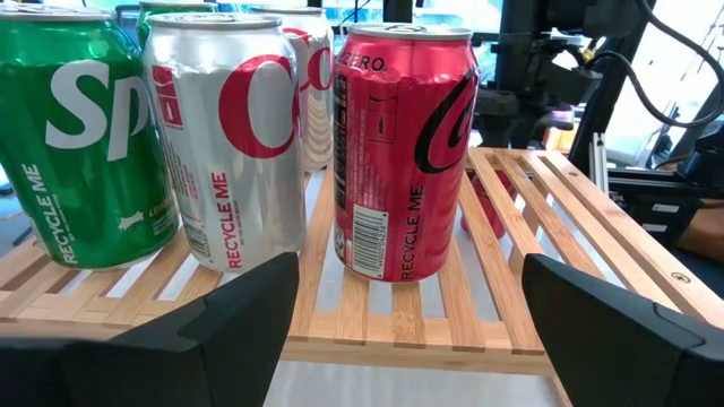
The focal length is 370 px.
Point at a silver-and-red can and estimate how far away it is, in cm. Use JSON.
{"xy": [405, 66], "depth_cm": 13.7}
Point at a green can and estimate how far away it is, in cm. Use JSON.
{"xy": [82, 158], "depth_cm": 15.9}
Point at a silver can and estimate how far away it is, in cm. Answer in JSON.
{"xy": [306, 24], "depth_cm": 25.4}
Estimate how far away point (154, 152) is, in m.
0.188
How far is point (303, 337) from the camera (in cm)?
16.8
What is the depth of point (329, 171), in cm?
31.8
